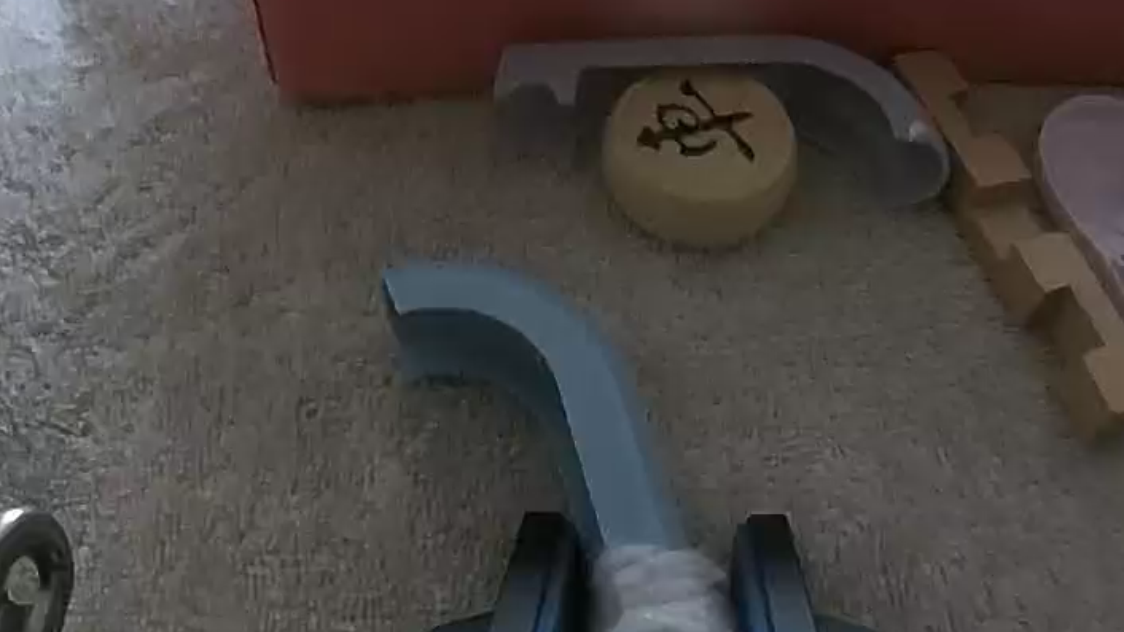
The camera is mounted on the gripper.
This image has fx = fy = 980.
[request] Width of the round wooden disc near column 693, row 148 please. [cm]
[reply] Something like 3.0 cm.
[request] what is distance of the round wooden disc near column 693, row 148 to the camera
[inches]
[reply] About 5.9 in from the camera.
